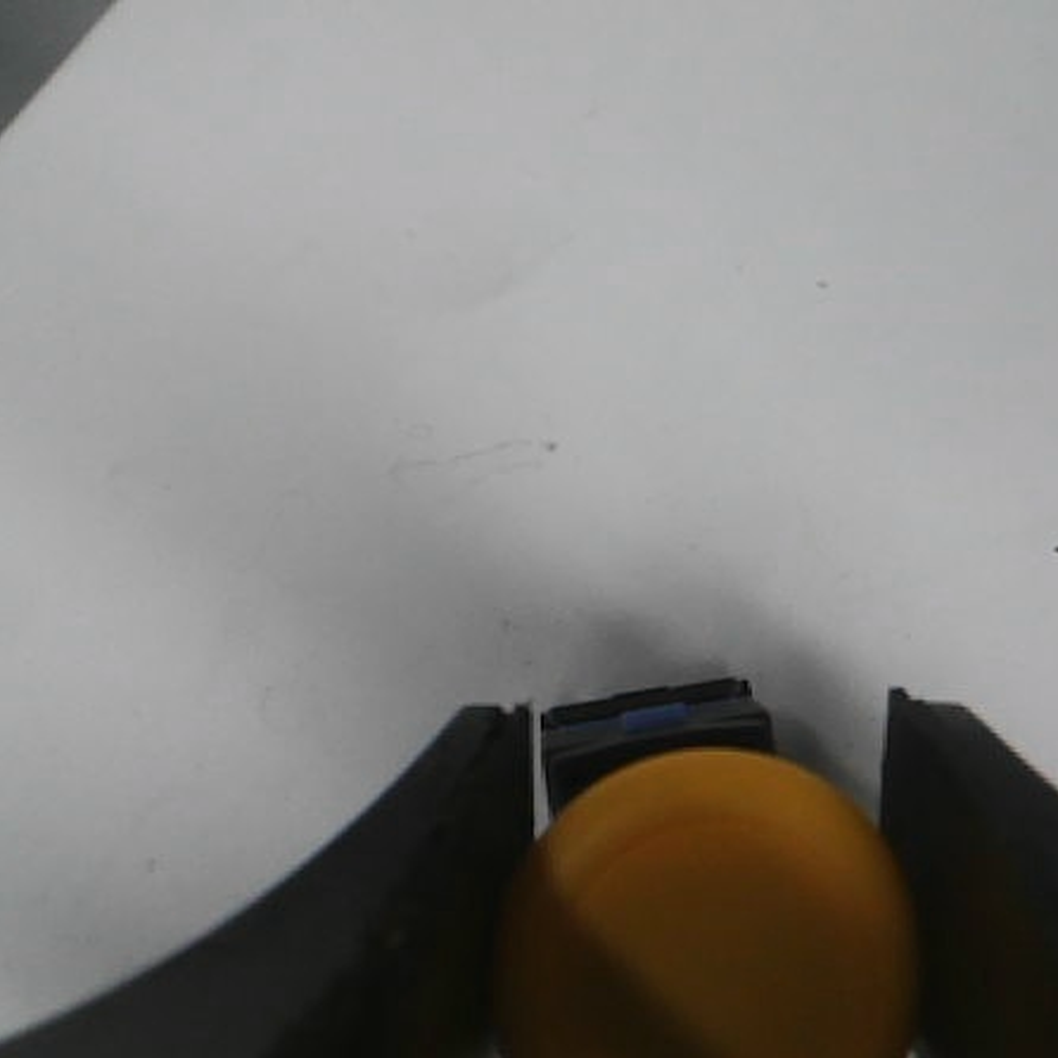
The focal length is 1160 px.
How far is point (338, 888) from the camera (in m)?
0.08
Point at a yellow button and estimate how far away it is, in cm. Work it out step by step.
Location: (710, 954)
Opposite edges: (499, 944), (914, 944)
Size in the image = 914 - 499 = 415 px
Real size ≈ 3.7 cm
Distance from the camera = focal length × real size / size in the image = 1160 × 3.7 / 415 = 10.3 cm
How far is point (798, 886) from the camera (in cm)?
10.2
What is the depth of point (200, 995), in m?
0.07
